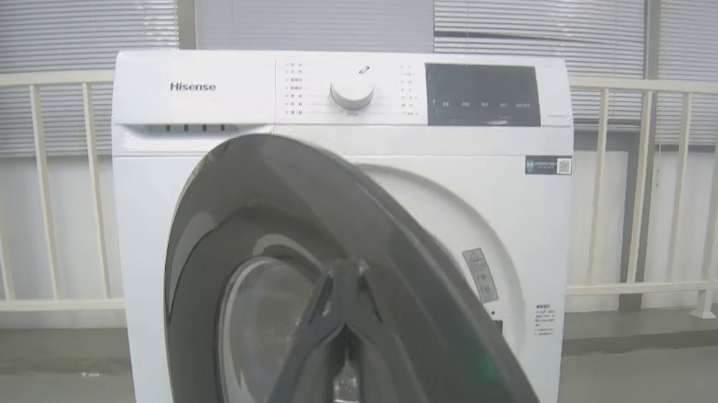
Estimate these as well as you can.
Q1. What's the camera depth reading for pixel (544,71) (cm)? Answer in JSON.
A1. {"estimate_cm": 48.2}

Q2. Tell me how far into the scene pixel (652,119) sits, measured from the camera. [cm] Answer in JSON.
A2. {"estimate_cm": 120.9}

Q3. Would pixel (399,117) be farther from the viewpoint than pixel (595,301)? Answer in JSON.
A3. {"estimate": false}

Q4. depth check: pixel (448,104) vs pixel (703,278), which is farther
Answer in JSON.
A4. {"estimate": "pixel (703,278)"}

Q5. How far back from the lens is pixel (13,393) (cm)? Answer in JSON.
A5. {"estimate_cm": 99.4}

